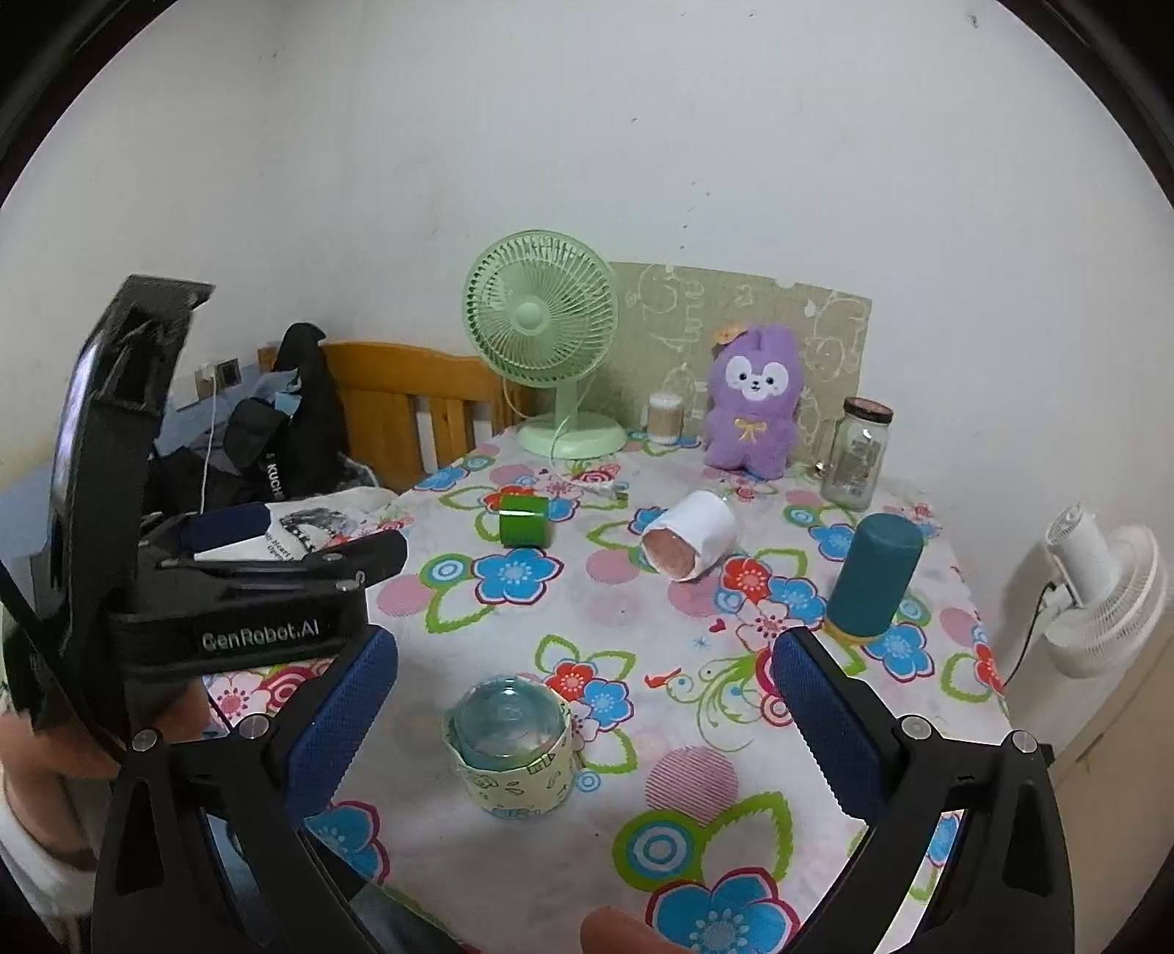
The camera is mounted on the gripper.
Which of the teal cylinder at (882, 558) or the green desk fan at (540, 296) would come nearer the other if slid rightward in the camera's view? the green desk fan
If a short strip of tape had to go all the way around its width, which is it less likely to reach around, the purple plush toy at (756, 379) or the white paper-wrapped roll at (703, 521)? the purple plush toy
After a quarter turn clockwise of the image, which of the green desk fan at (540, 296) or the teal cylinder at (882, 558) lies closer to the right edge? the green desk fan
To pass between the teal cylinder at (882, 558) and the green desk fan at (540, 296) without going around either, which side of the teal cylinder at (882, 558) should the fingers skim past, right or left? left
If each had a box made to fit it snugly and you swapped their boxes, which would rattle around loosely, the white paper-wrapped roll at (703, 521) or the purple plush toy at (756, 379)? the white paper-wrapped roll
